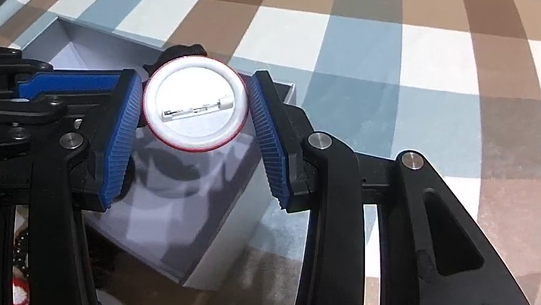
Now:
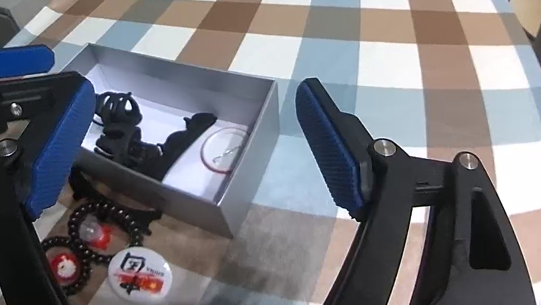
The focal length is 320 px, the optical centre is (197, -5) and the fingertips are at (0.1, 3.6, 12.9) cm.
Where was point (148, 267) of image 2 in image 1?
out of view
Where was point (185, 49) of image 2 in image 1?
[183, 22]
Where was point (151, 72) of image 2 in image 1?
[132, 58]
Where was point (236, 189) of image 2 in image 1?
[232, 229]
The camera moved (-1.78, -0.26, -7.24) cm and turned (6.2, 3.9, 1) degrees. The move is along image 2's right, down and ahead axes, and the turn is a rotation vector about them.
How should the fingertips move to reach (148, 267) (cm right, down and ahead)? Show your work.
Same point in image 1: out of view, so can't triangulate
Depth ≈ 14.5 cm
Right of the camera ≈ -3.1 cm
Down from the camera ≈ 16.9 cm
From the fingertips = (right, down, depth) - fingertips = (-3.1, 16.9, 14.5) - (0.1, 3.6, 12.9) = (-3.2, 13.3, 1.6) cm
Is that point where the fingertips would close? no
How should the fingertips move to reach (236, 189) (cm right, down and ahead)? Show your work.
Same point in image 1: (232, 229)
Lens distortion: too large to triangulate
Depth ≈ 15.2 cm
Right of the camera ≈ 2.2 cm
Down from the camera ≈ 10.6 cm
From the fingertips = (right, down, depth) - fingertips = (2.2, 10.6, 15.2) - (0.1, 3.6, 12.9) = (2.1, 7.0, 2.3) cm
Is that point where the fingertips would close? no
